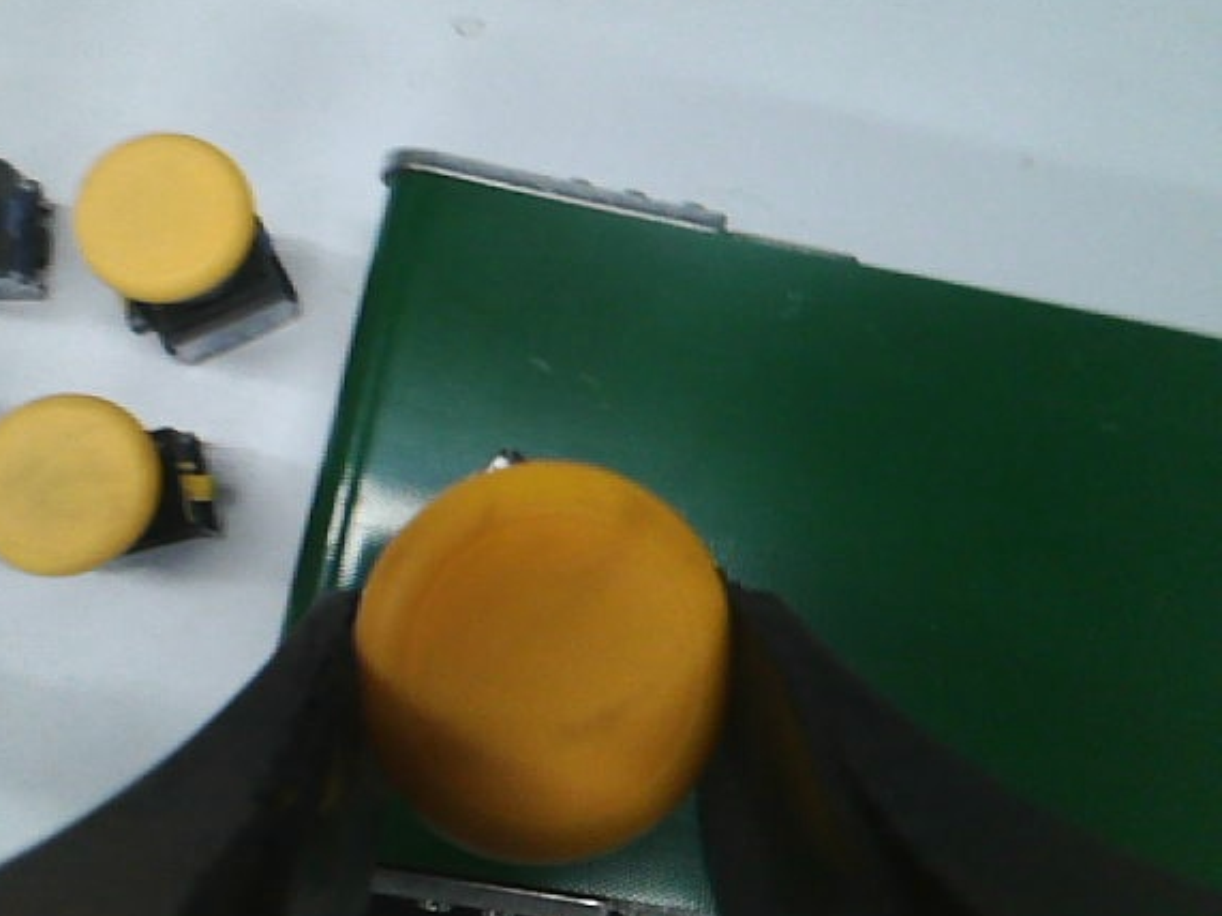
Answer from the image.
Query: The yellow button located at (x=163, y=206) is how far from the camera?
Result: Roughly 9.1 in from the viewpoint.
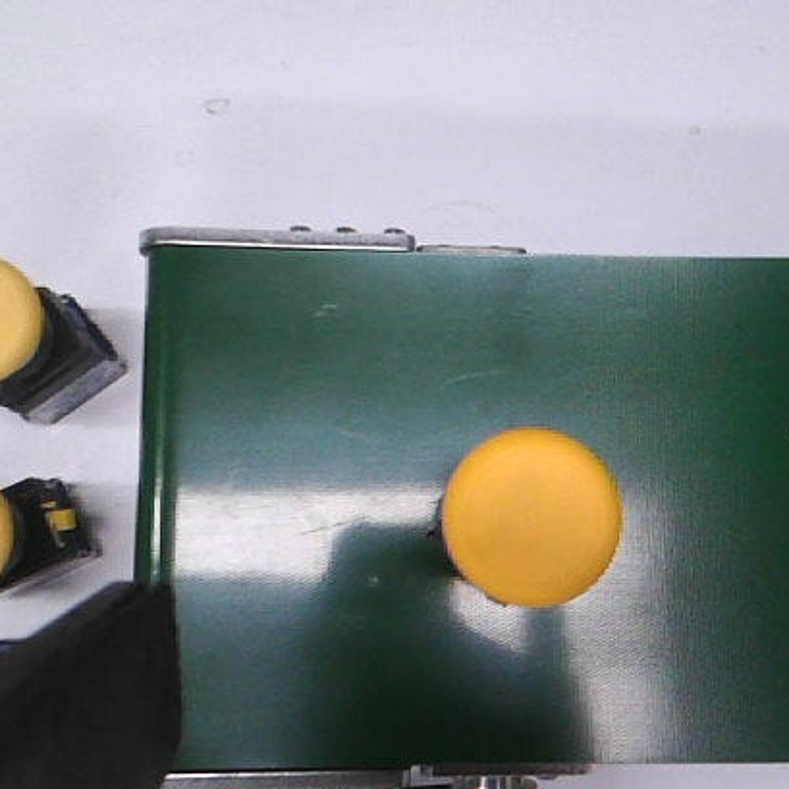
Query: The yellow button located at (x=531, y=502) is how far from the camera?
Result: Roughly 7.3 in from the viewpoint.
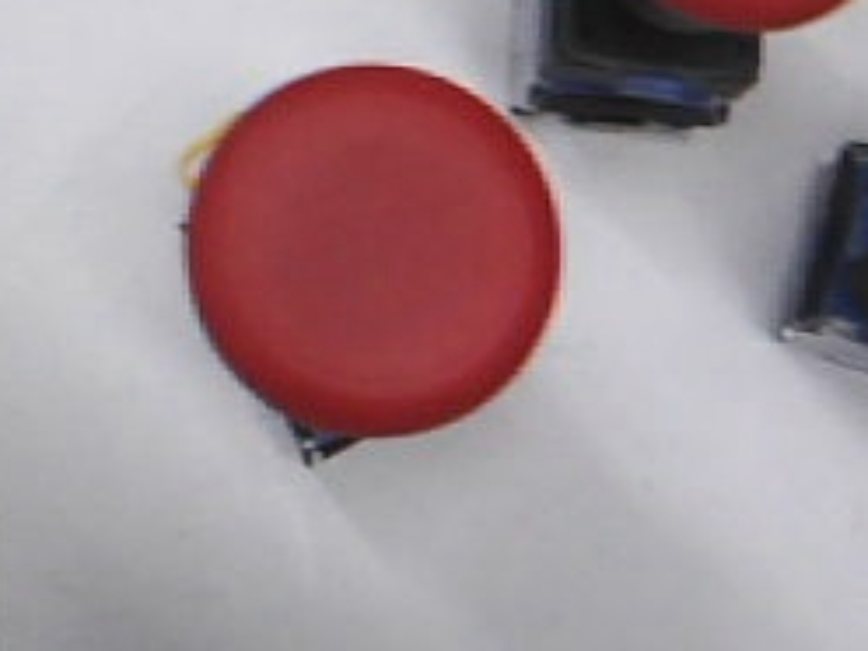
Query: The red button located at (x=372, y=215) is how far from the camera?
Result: Roughly 6.8 in from the viewpoint.
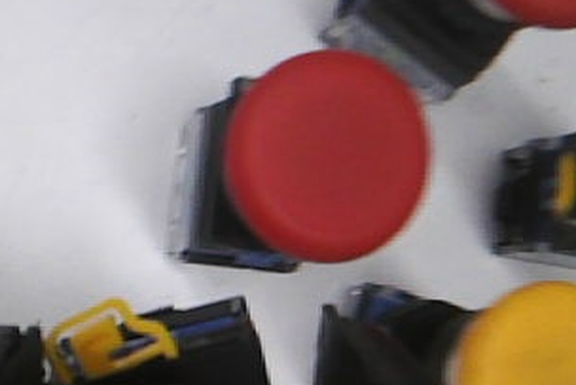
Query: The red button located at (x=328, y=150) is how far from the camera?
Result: Roughly 6.4 in from the viewpoint.
